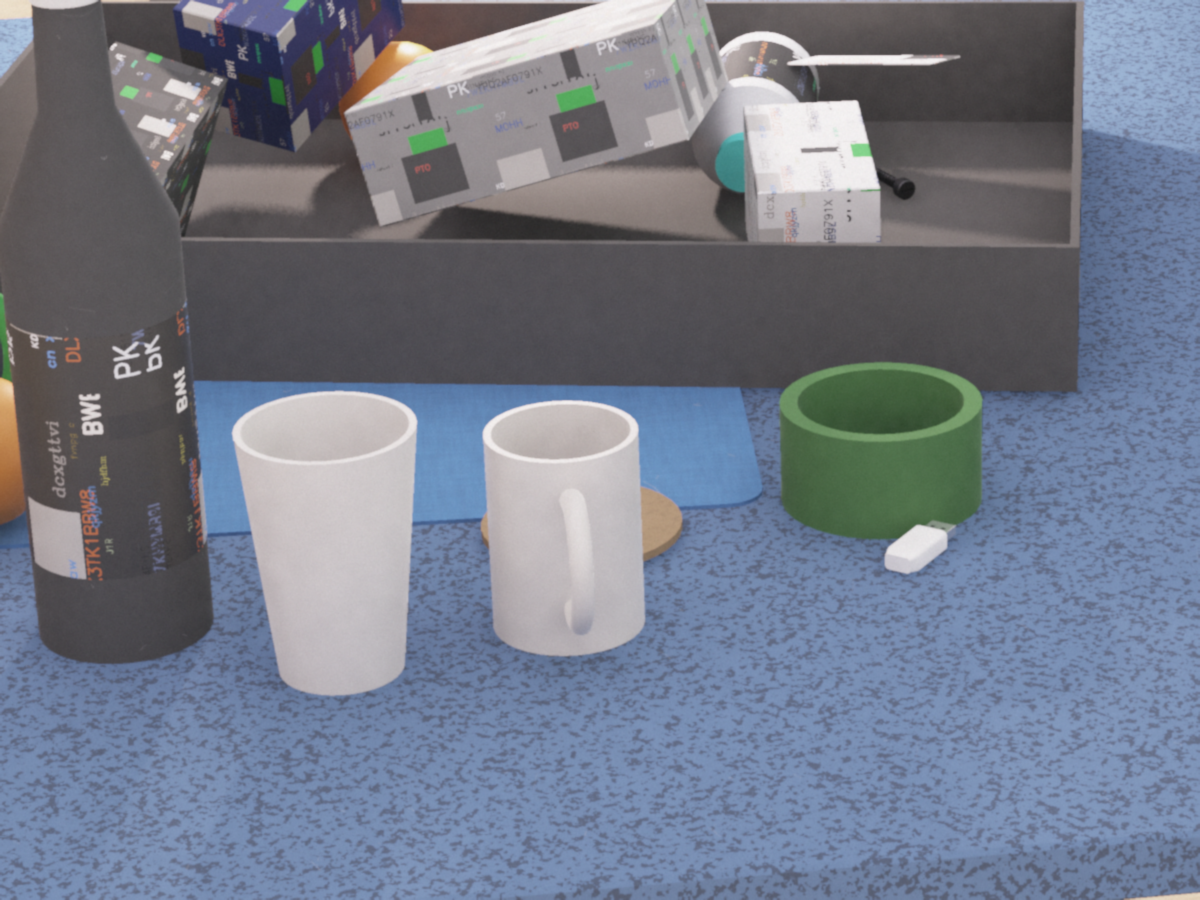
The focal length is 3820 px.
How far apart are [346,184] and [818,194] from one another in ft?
1.168

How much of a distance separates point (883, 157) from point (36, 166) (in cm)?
72.7

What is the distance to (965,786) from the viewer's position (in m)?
1.505

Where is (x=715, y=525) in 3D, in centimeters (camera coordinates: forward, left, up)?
(173.8, -5.3, -3.4)

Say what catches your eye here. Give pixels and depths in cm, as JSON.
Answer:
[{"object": "bolt", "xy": [898, 185], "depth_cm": 210.4}, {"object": "box", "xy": [536, 104], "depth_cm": 190.5}]

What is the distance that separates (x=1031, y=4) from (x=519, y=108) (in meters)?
0.415

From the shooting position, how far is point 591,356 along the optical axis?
6.178 ft

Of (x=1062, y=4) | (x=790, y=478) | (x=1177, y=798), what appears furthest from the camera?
(x=1062, y=4)

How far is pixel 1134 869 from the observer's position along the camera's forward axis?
4.819 ft

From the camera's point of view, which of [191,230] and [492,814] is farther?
[191,230]

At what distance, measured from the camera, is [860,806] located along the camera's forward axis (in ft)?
4.901

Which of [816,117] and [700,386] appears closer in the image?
[700,386]

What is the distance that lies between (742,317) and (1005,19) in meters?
0.414

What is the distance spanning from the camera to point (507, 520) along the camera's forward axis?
1609 millimetres

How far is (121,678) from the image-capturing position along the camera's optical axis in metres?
1.620

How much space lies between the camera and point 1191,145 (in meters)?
2.188

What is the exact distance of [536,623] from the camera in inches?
63.78

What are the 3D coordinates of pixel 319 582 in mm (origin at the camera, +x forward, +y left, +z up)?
(1571, 115, -54)
